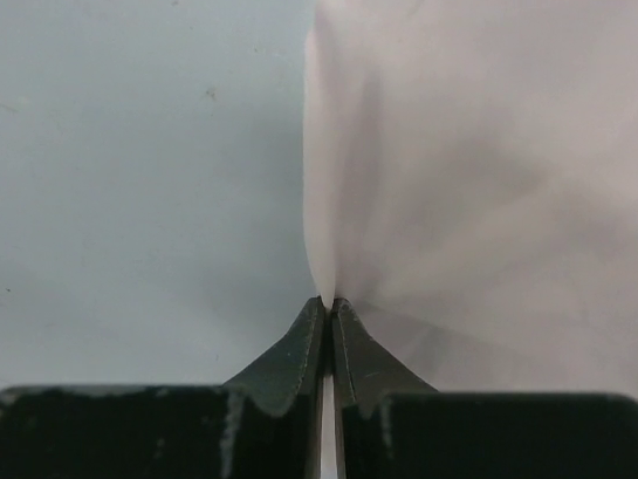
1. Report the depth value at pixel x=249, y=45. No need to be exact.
approximately 5 inches
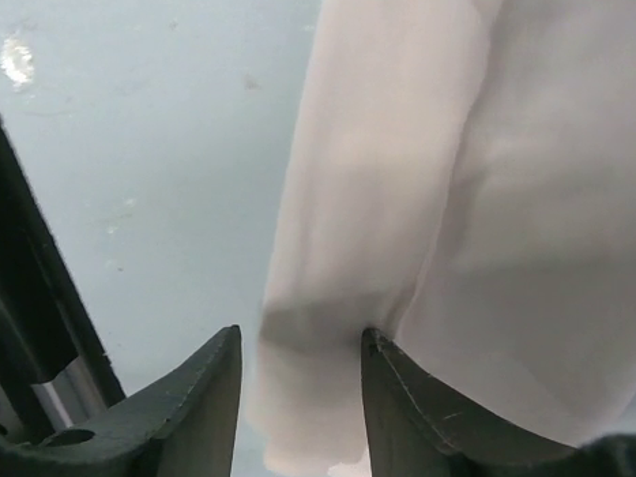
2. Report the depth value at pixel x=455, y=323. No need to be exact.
approximately 6 inches
